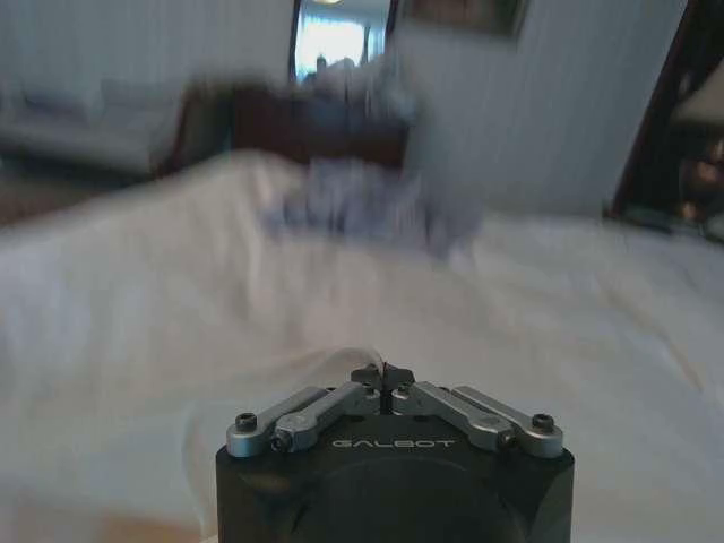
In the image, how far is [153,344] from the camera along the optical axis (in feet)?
1.570

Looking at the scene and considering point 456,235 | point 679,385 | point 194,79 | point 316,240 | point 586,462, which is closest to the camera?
point 586,462

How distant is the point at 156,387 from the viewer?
0.420m

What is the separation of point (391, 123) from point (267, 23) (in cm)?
122.2

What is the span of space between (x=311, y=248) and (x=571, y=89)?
2927mm

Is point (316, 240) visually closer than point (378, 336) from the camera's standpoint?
No

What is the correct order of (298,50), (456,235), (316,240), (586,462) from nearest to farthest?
(586,462) < (316,240) < (456,235) < (298,50)

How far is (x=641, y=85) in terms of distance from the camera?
2.946 meters

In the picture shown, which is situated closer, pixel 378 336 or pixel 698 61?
pixel 378 336

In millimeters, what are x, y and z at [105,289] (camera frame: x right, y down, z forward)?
(-322, 19, 564)

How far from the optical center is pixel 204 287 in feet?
2.002

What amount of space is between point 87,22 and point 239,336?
3800 millimetres

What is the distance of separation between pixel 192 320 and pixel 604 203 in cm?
340.3

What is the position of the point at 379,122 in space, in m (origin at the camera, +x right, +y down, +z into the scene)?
(0.140, -0.949, 2.771)

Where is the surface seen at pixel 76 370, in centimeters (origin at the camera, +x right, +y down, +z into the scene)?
(-27.2, 9.3, 42.5)

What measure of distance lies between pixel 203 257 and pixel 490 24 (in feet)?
9.782

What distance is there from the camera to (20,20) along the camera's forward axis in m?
3.280

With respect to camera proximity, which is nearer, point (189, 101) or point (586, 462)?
point (586, 462)

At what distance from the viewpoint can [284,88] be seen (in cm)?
277.0

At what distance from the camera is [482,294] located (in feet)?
2.537

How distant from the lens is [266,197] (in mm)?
1159

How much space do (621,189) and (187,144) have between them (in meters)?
2.959

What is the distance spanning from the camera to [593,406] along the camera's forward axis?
498 millimetres
